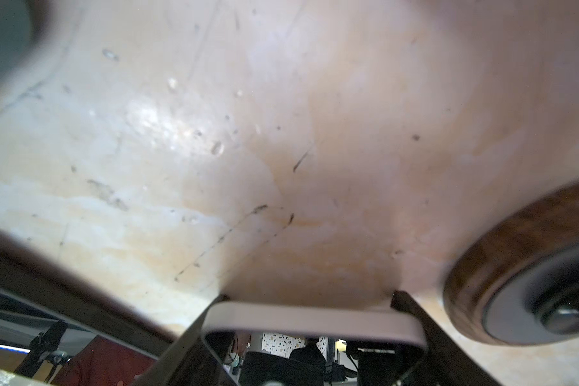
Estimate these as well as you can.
Quick one: lateral offset from the jaws to the wood-grain disc @ (x=519, y=264)? In centimeters, please.
Right by 7.2 centimeters.

As viewed from the wrist camera, by how much is the wood-grain disc @ (x=519, y=264) above or below the gripper's line? In centimeters, please.
Up by 3.3 centimeters.

How far is the wood-grain disc @ (x=519, y=264) from where the picture was taken? In centimeters, please.
7.4 centimeters.

